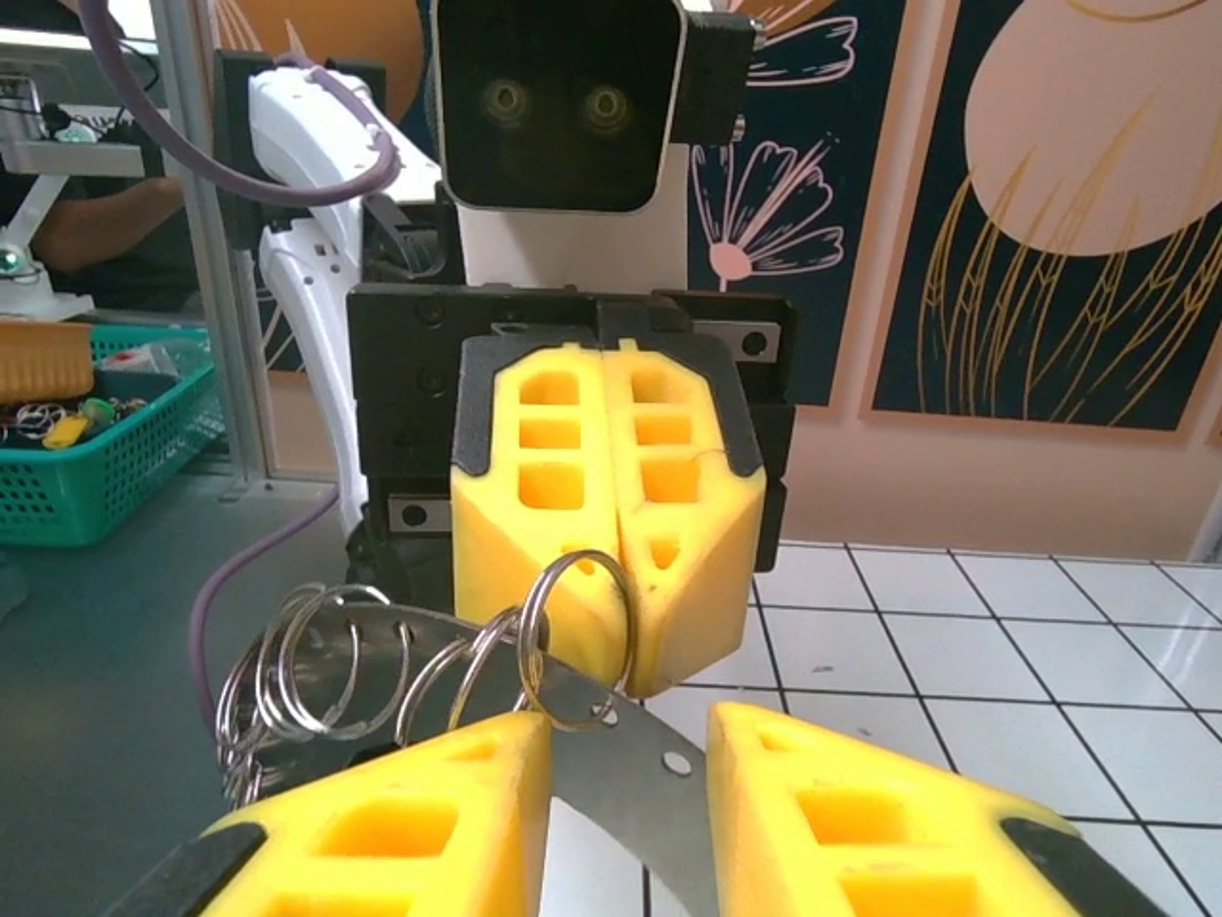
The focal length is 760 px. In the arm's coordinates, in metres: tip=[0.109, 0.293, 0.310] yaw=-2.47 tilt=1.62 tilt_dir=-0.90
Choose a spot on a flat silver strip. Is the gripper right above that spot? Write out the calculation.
Flat silver strip: pixel (621, 776)
Where the gripper would land: (621, 788)
Gap right in the image ≈ 0.000 m
Gap up in the image ≈ 0.002 m
Image right, in the arm's axes = (cos(yaw), sin(yaw)) = (cos(-2.47), sin(-2.47)) = (-0.783, -0.622)
Image up, in the arm's axes = (-sin(yaw), cos(yaw)) = (0.622, -0.783)
Move = gap right × image right + gap up × image up = 0.000 × (-0.783, -0.622) + 0.002 × (0.622, -0.783) = (0.001, -0.002) m
Goal = tip + move = (0.109, 0.293) + (0.001, -0.002) = (0.110, 0.291) m
Distance to move = √(0.001² + (-0.002)²) = 0.002 m
Lined up (within 0.02 m)? 0.002 < 0.02, so yes
